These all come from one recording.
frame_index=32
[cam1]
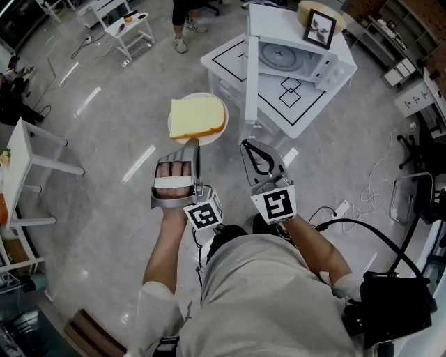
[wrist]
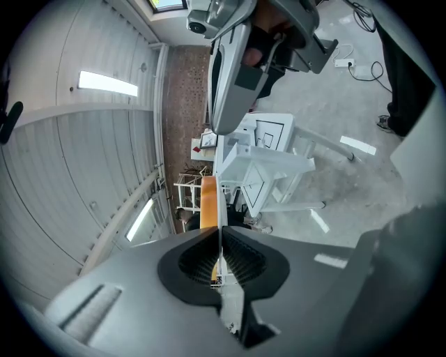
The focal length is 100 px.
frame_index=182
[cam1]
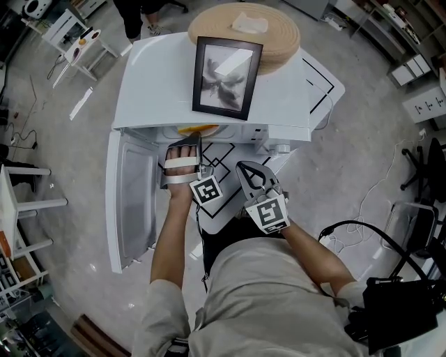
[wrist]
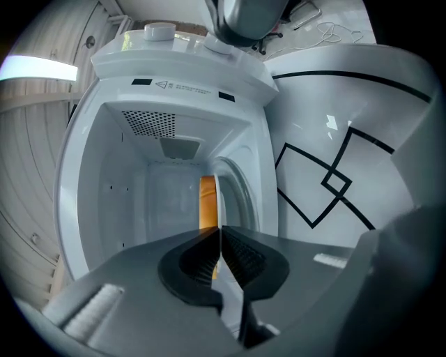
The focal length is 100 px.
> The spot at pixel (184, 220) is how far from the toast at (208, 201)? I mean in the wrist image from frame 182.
About 0.23 metres, straight-line.
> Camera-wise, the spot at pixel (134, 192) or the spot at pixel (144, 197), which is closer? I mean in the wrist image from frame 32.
Pretty sure it's the spot at pixel (134, 192).
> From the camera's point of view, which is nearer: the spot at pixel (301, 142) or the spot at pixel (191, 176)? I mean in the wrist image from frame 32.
I'd say the spot at pixel (301, 142).
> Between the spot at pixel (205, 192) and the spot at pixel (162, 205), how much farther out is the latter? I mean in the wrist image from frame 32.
The spot at pixel (162, 205) is farther by 3.25 metres.
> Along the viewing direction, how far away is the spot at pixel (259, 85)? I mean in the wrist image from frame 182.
The spot at pixel (259, 85) sits about 0.11 metres away.
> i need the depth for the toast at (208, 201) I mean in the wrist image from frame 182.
The camera is 0.13 metres from the toast at (208, 201).
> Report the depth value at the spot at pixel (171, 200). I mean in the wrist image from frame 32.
Looks like 3.87 metres.
